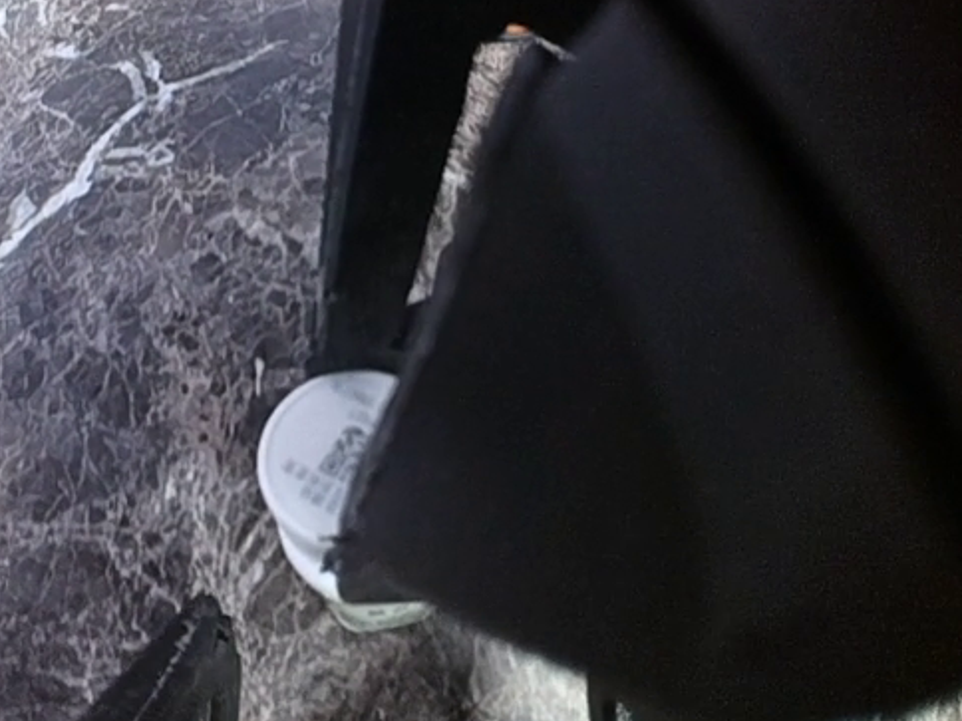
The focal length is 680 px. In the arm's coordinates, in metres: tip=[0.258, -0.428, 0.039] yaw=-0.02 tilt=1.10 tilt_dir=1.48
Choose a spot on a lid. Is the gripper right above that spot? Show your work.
Lid: pixel (322, 426)
Spot straight below the gripper: (397, 644)
Gap right in the picture: about -0.015 m
Gap up in the picture: about 0.022 m
Picture right, in the arm's axes = (cos(yaw), sin(yaw)) = (cos(-0.02), sin(-0.02)) = (1.000, -0.020)
Picture up, in the arm's axes = (-sin(yaw), cos(yaw)) = (0.020, 1.000)
Move = gap right * picture right + gap up * picture up = -0.015 * (1.000, -0.020) + 0.022 * (0.020, 1.000) = (-0.015, 0.022) m
New position = tip + move = (0.258, -0.428) + (-0.015, 0.022) = (0.243, -0.406) m
Length of the move = sqrt((-0.015)^2 + 0.022^2) = 0.027 m
Lined up (within 0.02 m)? 0.027 >= 0.02, so no
